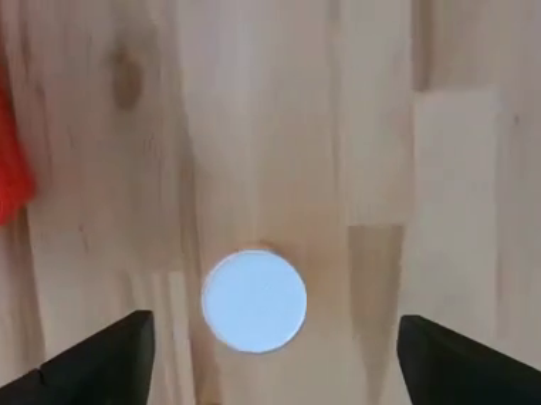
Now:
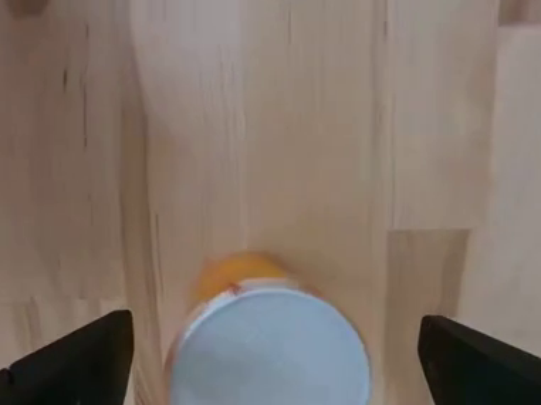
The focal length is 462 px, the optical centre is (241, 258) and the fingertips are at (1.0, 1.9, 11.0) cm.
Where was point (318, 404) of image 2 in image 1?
[279, 311]
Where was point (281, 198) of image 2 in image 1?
[278, 206]
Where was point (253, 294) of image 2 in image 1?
[242, 255]
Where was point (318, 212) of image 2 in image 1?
[302, 214]
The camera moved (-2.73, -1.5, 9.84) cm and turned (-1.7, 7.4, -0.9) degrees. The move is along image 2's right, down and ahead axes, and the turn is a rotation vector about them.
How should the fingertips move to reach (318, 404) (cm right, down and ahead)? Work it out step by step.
Same point in image 1: (279, 311)
Lens distortion: small
Corrected for the turn = (279, 311) rotated by (1.7, -7.4, 0.9) degrees = (218, 297)
Disparity in y = 297 − 404 = -107 px
Pixels from centre = 297 − 258 = 39 px
Depth = (focal length × move down − pixels from centre × move ahead) ÷ disparity = (462 × (-1.5) − 39 × 9.84) ÷ (-107) = (-693 − 383.76) ÷ (-107) = -1076.76 ÷ (-107) = 10.1 cm
Right of the camera = (x − centre x) × depth ÷ focal length = (318 − 241) × 10.1 ÷ 462 = 1.7 cm
Down from the camera = (y − centre y) × depth ÷ focal length = (404 − 258) × 10.1 ÷ 462 = 3.2 cm
Offset = (right, down, depth) − fingertips = (1.7, 3.2, 10.1) − (1.0, 1.9, 11.0) = (0.7, 1.3, -0.9) cm
Between the fingers? yes
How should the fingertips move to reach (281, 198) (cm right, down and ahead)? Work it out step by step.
Same point in image 1: (278, 206)
Lens distortion: small
Corrected for the turn = (278, 206) rotated by (1.7, -7.4, 0.9) degrees = (219, 192)
Disparity in x = 219 − 281 = -62 px
Pixels from centre = 219 − 241 = -22 px
Depth = (focal length × move right − pixels from centre × move ahead) ÷ disparity = (462 × (-2.73) − (-22) × 9.84) ÷ (-62) = (-1261.26 − (-216.48)) ÷ (-62) = -1044.78 ÷ (-62) = 16.9 cm
Right of the camera = (x − centre x) × depth ÷ focal length = (281 − 241) × 16.9 ÷ 462 = 1.5 cm
Down from the camera = (y − centre y) × depth ÷ focal length = (198 − 258) × 16.9 ÷ 462 = -2.2 cm
Offset = (right, down, depth) − fingertips = (1.5, -2.2, 16.9) − (1.0, 1.9, 11.0) = (0.5, -4.1, 5.9) cm
Between the fingers? no
